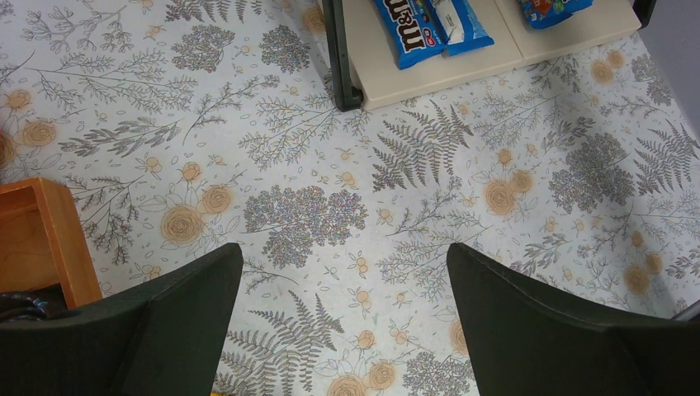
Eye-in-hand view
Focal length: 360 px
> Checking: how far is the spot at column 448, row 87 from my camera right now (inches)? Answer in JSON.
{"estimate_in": 17.5}
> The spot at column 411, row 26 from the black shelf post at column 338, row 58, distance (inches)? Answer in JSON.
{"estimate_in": 4.1}
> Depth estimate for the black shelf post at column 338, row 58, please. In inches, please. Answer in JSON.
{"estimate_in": 14.5}
